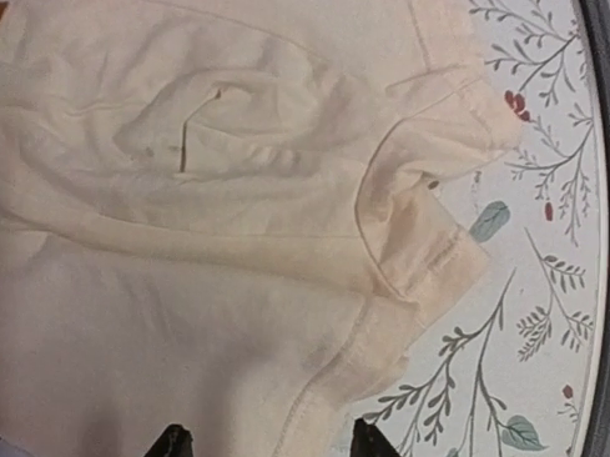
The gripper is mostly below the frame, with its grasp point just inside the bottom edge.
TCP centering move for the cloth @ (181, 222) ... left 3.2cm and up 2.6cm
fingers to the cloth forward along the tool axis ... 7.1cm
